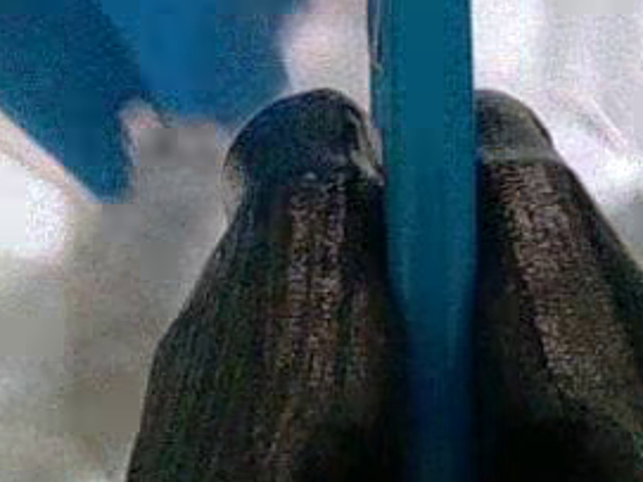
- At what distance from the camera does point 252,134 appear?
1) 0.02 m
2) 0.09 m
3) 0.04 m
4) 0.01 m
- 2
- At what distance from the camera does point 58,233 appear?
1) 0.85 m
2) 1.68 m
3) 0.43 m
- 1
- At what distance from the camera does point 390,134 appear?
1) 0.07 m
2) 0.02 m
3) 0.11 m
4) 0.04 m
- 1
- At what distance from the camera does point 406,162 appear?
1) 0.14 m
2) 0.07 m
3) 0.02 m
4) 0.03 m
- 2
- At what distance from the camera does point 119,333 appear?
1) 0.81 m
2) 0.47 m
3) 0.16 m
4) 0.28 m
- 1
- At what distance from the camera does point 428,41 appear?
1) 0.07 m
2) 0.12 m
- 1
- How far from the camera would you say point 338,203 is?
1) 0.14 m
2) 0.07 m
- 2
